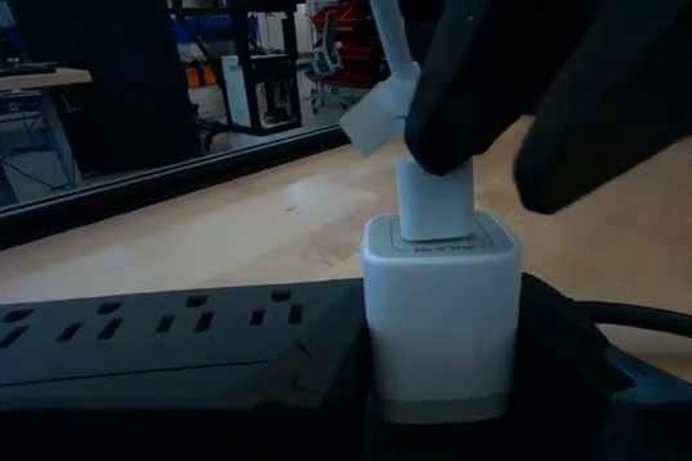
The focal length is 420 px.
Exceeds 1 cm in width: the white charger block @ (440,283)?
Yes.
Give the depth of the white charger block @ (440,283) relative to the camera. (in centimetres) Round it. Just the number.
8
